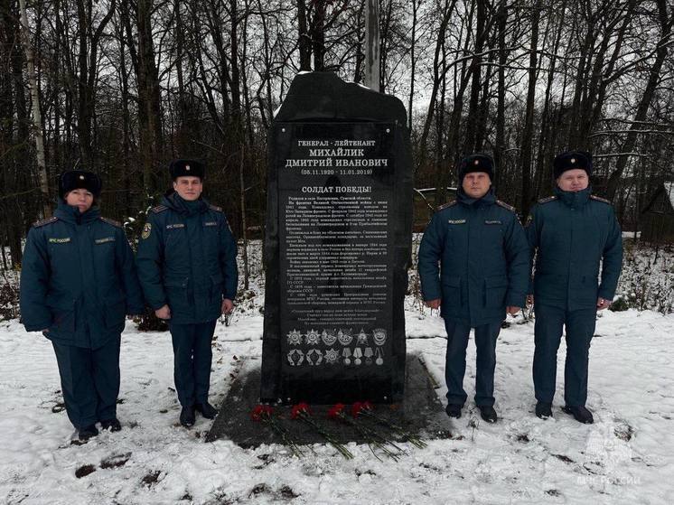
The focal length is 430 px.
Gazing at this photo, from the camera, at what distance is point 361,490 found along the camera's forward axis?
2.62m

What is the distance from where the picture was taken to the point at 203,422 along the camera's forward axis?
3500 mm

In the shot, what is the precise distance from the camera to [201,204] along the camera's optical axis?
131 inches

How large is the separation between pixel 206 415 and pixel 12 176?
12805 mm

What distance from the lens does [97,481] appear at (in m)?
2.76

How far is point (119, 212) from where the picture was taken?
1198 centimetres

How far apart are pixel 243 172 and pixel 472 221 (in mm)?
7325

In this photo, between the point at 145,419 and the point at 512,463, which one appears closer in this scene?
the point at 512,463

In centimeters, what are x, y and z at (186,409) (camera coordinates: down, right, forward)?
(128, -122, 350)

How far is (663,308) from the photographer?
24.3 ft

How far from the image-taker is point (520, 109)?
2014 centimetres

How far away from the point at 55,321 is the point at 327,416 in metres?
2.13

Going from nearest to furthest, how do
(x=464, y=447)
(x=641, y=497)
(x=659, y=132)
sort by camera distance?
(x=641, y=497), (x=464, y=447), (x=659, y=132)

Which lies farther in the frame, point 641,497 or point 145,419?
point 145,419

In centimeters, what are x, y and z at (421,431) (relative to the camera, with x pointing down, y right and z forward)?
(135, 64, 325)

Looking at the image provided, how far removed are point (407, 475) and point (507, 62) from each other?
10.8m

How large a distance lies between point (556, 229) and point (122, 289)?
337cm

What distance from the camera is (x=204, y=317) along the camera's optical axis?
3.37m

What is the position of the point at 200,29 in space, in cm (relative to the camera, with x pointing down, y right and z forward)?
(-546, -335, 1054)

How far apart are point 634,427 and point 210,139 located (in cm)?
1362

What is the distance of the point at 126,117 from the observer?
457 inches

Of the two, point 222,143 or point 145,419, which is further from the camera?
point 222,143

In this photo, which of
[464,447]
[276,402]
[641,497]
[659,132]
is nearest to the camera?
[641,497]
